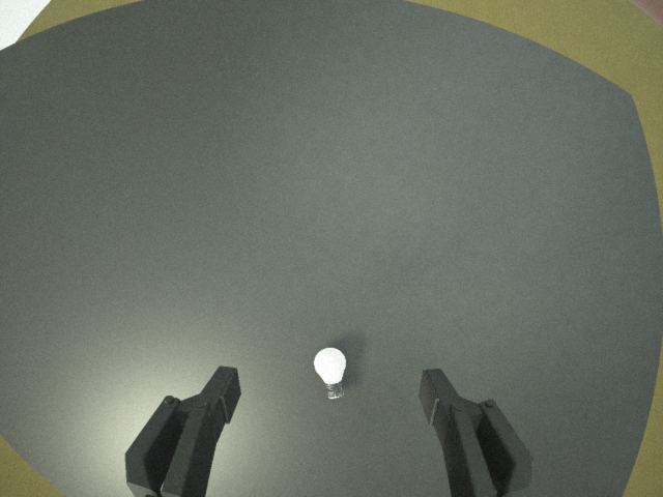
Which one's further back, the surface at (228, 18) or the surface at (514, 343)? Probably the surface at (228, 18).
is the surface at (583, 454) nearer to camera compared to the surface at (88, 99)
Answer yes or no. Yes.
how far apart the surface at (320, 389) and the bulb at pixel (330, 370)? I get 3.1 cm.
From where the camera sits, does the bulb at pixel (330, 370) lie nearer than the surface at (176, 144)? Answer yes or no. Yes.
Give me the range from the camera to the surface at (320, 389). Estimated at 22.9 cm.
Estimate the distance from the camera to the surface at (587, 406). 21.3 cm or so.
